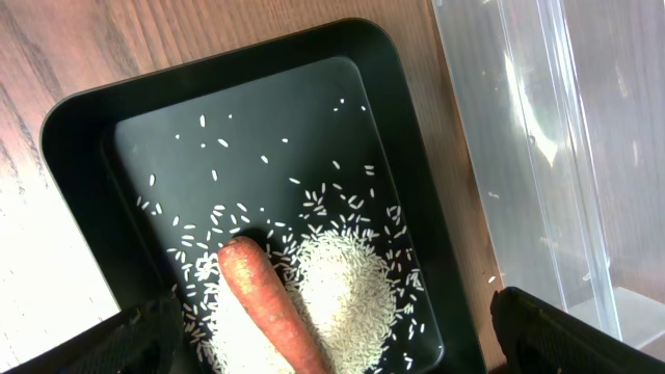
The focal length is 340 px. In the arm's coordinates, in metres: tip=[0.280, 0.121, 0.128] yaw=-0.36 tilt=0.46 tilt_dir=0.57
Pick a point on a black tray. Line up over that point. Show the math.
Black tray: at (266, 89)
Where the gripper would land: (276, 219)
Gap right in the image ≈ -0.006 m
Gap up in the image ≈ 0.084 m
Image right, in the arm's axes = (cos(yaw), sin(yaw)) = (cos(-0.36), sin(-0.36)) = (0.936, -0.352)
Image up, in the arm's axes = (-sin(yaw), cos(yaw)) = (0.352, 0.936)
Move = gap right × image right + gap up × image up = -0.006 × (0.936, -0.352) + 0.084 × (0.352, 0.936) = (0.024, 0.081) m
Target = tip + move = (0.280, 0.121) + (0.024, 0.081) = (0.304, 0.202) m
Length of the move = √(0.024² + 0.081²) = 0.084 m
Lined up before moving (within 0.02 m)? 0.084 ≥ 0.02, so no
